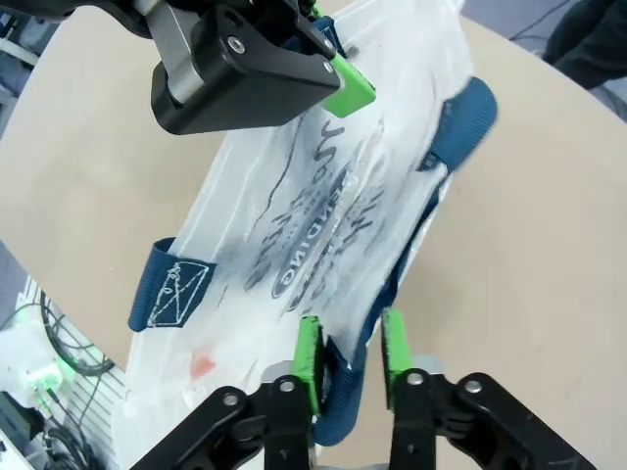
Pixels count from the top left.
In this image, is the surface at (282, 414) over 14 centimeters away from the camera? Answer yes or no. No
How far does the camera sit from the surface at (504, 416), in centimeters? About 7 centimeters
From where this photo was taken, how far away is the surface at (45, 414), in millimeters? About 441 millimeters
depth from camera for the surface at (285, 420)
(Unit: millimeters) About 83 millimeters
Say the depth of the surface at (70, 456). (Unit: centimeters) About 46 centimeters
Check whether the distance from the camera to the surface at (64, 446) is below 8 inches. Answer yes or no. No
